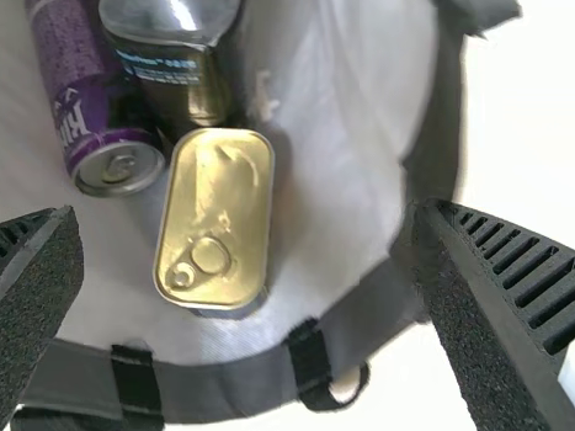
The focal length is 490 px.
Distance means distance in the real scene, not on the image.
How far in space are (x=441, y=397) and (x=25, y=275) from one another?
23.4 cm

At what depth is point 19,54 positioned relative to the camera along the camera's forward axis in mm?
344

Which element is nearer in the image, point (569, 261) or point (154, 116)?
point (569, 261)

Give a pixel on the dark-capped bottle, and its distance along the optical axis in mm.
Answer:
(177,16), 193 mm

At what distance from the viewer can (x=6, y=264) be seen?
0.089m

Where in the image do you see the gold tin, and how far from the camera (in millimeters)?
(218, 216), 248 millimeters

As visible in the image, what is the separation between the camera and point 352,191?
0.307m

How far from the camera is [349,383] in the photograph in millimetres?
264

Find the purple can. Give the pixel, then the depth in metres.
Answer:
(86, 76), 0.272 metres

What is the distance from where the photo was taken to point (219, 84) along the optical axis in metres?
0.228

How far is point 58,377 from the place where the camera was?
7.45 inches

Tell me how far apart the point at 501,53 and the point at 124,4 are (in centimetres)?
27.3

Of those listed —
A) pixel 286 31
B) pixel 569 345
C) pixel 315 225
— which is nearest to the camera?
pixel 569 345

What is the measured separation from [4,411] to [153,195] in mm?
229

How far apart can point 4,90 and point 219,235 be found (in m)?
0.212

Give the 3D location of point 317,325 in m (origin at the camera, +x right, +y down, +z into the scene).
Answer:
(0.015, 0.057, 0.258)

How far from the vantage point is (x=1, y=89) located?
333 millimetres

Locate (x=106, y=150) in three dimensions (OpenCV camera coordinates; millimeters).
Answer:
(-97, -35, 257)

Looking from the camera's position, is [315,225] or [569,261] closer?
[569,261]

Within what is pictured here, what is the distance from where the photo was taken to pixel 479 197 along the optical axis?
1.004 feet
